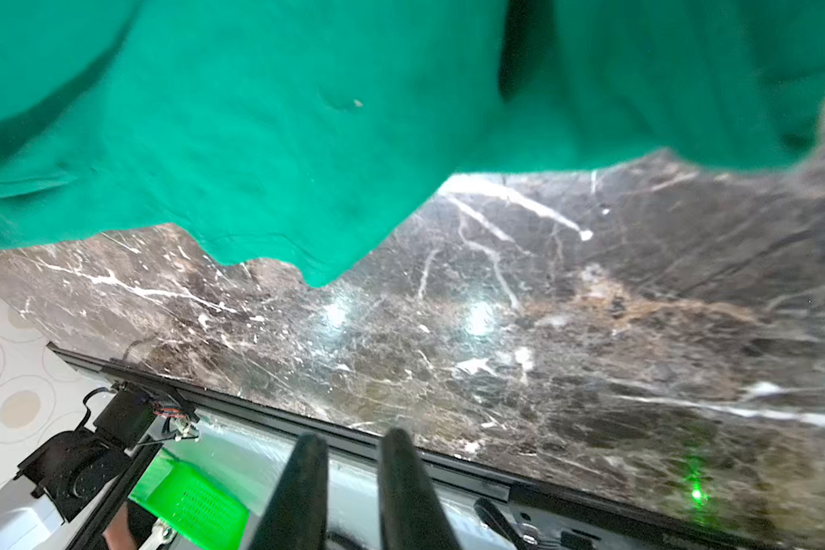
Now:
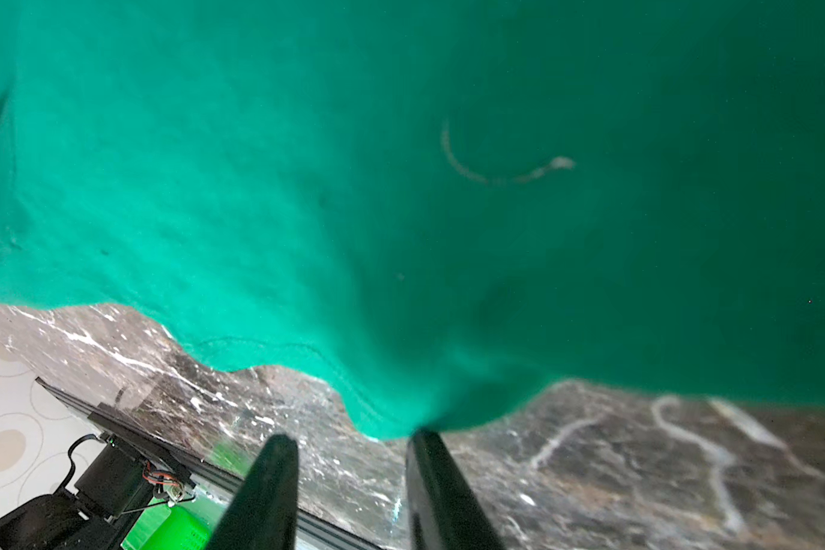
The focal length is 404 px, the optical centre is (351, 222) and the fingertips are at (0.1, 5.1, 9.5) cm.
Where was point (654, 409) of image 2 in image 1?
[460, 232]
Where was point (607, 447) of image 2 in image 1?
[449, 267]
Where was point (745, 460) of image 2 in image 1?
[503, 255]
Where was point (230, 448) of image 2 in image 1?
[230, 362]
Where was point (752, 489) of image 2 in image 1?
[512, 274]
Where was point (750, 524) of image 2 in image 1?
[521, 301]
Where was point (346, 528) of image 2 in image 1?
[323, 417]
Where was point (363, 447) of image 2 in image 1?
[325, 318]
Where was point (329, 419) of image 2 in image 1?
[302, 301]
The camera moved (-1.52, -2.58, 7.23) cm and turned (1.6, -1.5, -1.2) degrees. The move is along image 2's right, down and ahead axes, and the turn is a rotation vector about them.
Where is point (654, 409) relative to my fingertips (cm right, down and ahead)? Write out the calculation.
Match in image 1: (460, 232)
Lens distortion: small
With the camera's turn undone = (460, 232) rotated by (-1.6, 1.5, 1.2) degrees = (471, 246)
Parallax in x = 471 − 654 = -183 px
Pixels from centre = 471 − 351 = 120 px
Depth = (focal length × move right − pixels from centre × move ahead) ÷ parallax = (404 × (-1.52) − 120 × 7.23) ÷ (-183) = (-614.08 − 867.6) ÷ (-183) = -1481.68 ÷ (-183) = 8.1 cm
Right of the camera ≈ 6.1 cm
Down from the camera ≈ 3.5 cm
Offset = (right, down, depth) − fingertips = (6.1, 3.5, 8.1) − (0.1, 5.1, 9.5) = (6.0, -1.6, -1.4) cm
Would the fingertips close on that exact spot? no
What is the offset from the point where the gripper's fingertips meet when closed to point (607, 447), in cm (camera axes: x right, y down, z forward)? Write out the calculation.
Match in image 1: (449, 267)
Lens distortion: small
With the camera's turn undone = (449, 267) rotated by (-1.6, 1.5, 1.2) degrees = (460, 281)
Parallax in y = 281 − 447 = -166 px
Pixels from centre = 281 − 222 = 59 px
Depth = (focal length × move down − pixels from centre × move ahead) ÷ parallax = (404 × (-2.58) − 59 × 7.23) ÷ (-166) = (-1042.32 − 426.57) ÷ (-166) = -1468.89 ÷ (-166) = 8.8 cm
Right of the camera ≈ 5.6 cm
Down from the camera ≈ 4.6 cm
Offset = (right, down, depth) − fingertips = (5.6, 4.6, 8.8) − (0.1, 5.1, 9.5) = (5.5, -0.5, -0.7) cm
Would the fingertips close on that exact spot? no
